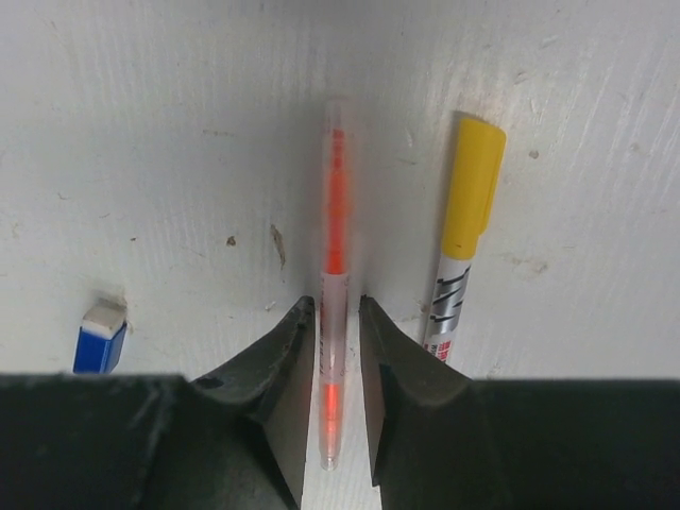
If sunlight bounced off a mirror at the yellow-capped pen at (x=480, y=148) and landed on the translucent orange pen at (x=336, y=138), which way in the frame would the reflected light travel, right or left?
left
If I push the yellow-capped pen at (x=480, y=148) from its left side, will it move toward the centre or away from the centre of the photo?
away from the centre
